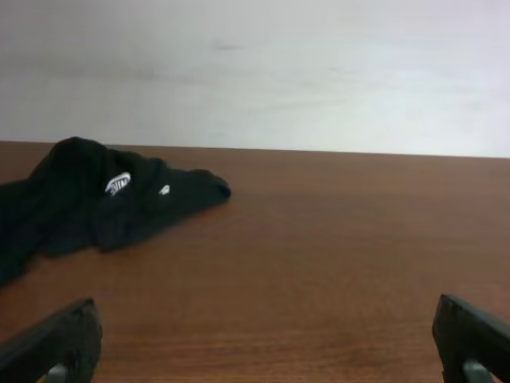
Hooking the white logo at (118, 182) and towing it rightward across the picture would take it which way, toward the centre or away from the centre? toward the centre
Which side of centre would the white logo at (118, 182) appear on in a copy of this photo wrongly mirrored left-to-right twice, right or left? left
